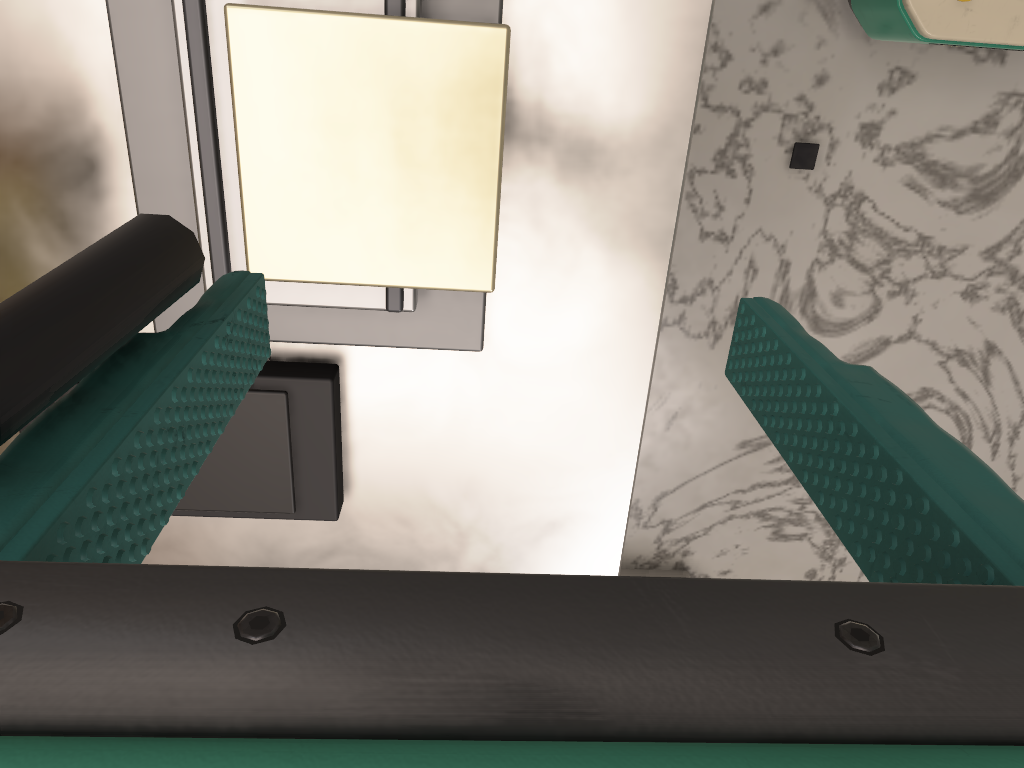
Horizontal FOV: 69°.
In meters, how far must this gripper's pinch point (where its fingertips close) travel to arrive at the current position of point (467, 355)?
0.175

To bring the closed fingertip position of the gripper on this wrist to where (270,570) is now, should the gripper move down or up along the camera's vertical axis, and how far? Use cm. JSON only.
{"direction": "down", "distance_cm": 3.6}

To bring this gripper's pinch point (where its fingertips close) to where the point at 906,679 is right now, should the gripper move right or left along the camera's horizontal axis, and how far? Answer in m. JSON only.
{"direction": "right", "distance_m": 0.039}

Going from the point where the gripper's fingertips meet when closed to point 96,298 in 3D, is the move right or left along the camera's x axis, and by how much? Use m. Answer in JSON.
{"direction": "left", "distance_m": 0.070}

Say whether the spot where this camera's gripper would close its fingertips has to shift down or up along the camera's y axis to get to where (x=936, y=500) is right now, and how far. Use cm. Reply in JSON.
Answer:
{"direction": "down", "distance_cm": 3.5}

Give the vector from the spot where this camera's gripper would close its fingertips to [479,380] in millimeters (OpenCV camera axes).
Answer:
(-15, 14, 180)

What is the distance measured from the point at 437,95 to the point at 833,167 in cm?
107.9

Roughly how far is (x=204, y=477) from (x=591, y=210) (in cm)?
23.5

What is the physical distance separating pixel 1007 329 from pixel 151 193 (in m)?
1.439

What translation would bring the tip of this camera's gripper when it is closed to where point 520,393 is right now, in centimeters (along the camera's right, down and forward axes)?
(0.7, 2.1, 18.4)

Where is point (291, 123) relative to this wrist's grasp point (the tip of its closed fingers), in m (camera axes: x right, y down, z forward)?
(-0.083, -0.084, 0.080)

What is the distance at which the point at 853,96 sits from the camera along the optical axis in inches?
45.03

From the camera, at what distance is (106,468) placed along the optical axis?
0.373 ft

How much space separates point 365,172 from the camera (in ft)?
0.975

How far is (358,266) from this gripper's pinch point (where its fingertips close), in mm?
128

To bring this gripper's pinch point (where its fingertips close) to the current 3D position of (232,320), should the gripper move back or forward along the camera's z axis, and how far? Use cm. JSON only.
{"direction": "back", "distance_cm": 3.5}

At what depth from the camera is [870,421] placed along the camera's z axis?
0.468 ft

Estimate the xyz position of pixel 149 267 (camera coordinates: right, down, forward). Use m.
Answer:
(-0.072, -0.023, 0.148)

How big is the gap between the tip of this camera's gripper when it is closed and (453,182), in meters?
0.115

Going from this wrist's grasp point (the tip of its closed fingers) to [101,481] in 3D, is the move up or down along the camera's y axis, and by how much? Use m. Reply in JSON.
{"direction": "down", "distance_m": 0.031}
